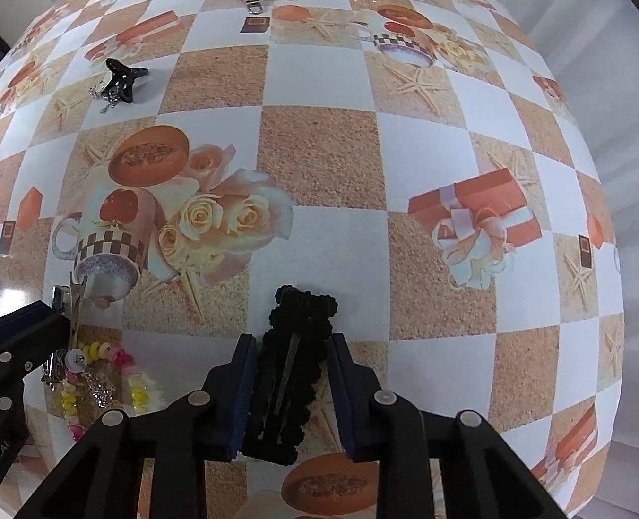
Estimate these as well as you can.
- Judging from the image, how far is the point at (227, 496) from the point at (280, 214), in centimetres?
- I'd say 14.9 centimetres.
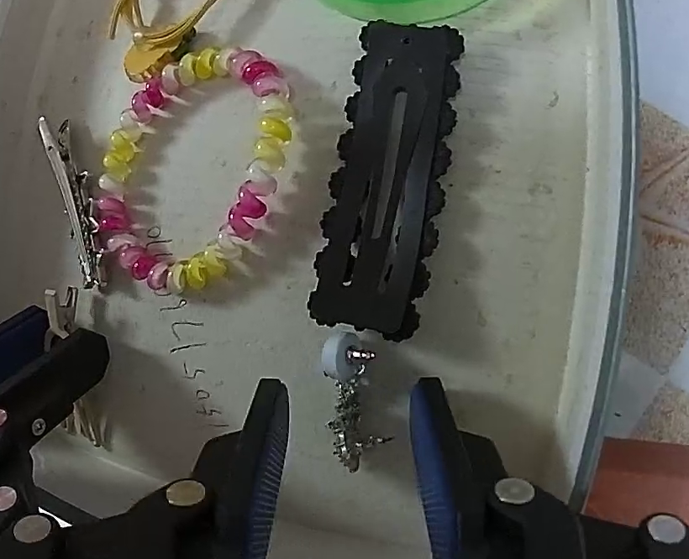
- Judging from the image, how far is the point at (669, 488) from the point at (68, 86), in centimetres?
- I'd say 24.1 centimetres.
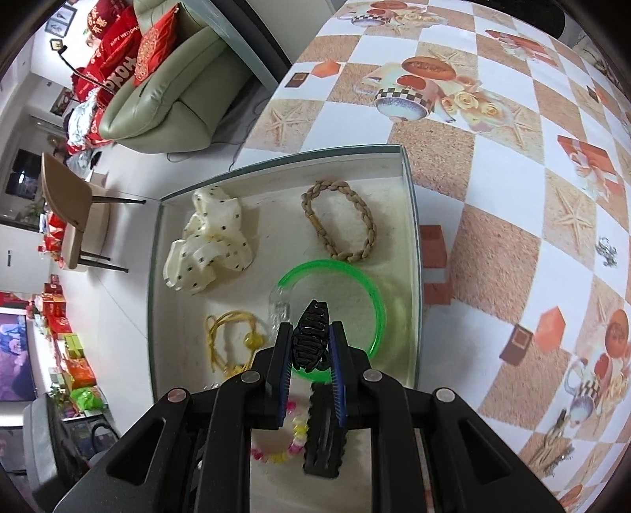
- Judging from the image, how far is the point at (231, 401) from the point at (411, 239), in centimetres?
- I'd say 12.6 centimetres.
